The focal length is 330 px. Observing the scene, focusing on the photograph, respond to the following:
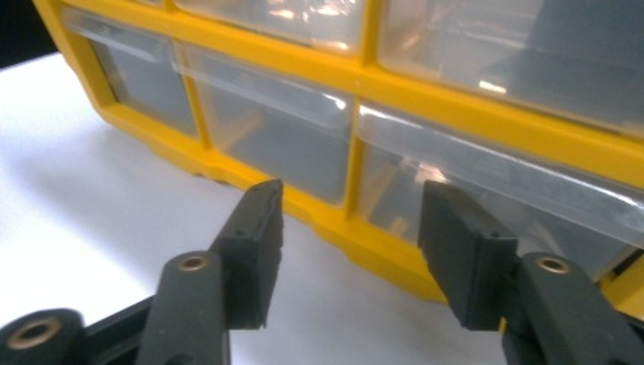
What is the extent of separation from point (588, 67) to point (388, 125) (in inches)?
2.63

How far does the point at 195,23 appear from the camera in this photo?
0.174 metres

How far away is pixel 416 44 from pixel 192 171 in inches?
7.69

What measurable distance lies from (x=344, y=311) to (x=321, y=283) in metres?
0.021

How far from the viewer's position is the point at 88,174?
0.261 meters

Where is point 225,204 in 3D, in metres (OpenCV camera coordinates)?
(-0.069, 0.016, 0.240)

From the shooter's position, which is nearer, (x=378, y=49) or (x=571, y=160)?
(x=571, y=160)

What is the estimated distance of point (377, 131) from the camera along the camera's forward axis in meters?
0.142

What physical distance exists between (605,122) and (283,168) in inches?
6.30

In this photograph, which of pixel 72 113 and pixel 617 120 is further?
pixel 72 113

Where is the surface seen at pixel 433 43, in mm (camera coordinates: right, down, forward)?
(41, -50, 119)

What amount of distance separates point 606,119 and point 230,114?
0.612 feet

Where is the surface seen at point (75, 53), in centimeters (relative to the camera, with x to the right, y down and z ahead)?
(-19.2, -10.0, 25.5)

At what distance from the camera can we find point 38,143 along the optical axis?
0.941ft

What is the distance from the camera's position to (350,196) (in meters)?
0.186

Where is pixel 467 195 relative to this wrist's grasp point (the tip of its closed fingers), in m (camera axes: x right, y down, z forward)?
(0.032, -0.003, -0.021)

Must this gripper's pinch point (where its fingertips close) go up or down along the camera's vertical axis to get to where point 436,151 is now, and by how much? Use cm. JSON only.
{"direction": "up", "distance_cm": 1.9}

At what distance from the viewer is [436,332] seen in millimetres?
174

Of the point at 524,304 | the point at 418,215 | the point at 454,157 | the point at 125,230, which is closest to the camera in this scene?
the point at 524,304

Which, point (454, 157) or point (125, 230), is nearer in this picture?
point (454, 157)

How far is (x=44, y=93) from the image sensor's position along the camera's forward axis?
34.8 cm

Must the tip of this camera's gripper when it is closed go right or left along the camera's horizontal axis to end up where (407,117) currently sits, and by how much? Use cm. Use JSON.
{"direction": "right", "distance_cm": 2.6}

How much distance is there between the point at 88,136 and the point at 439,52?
1.013 ft

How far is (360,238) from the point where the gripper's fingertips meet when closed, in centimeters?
8.4

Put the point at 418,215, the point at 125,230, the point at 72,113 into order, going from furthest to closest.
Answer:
1. the point at 72,113
2. the point at 125,230
3. the point at 418,215

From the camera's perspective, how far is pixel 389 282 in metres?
0.195

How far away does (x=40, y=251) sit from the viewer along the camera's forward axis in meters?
0.209
